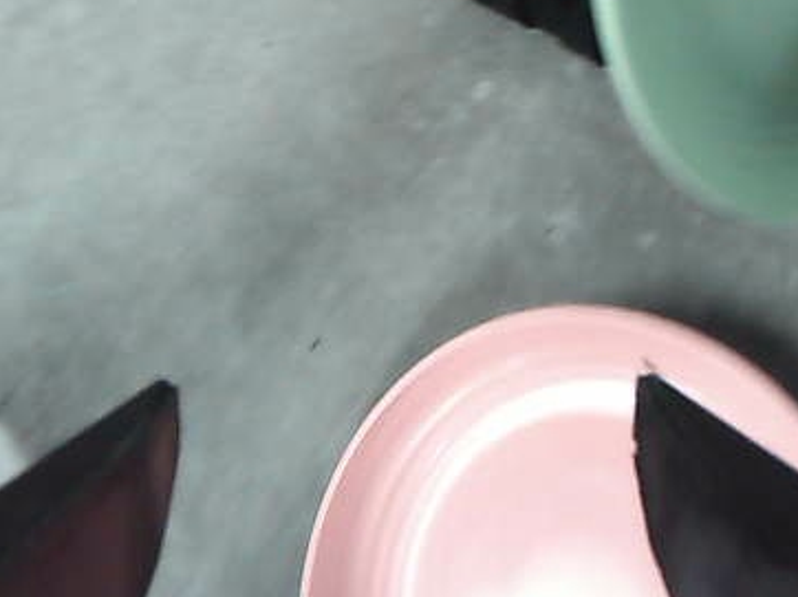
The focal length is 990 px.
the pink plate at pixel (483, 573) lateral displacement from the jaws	29 mm right
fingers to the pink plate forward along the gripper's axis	180 mm
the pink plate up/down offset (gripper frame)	195 mm down
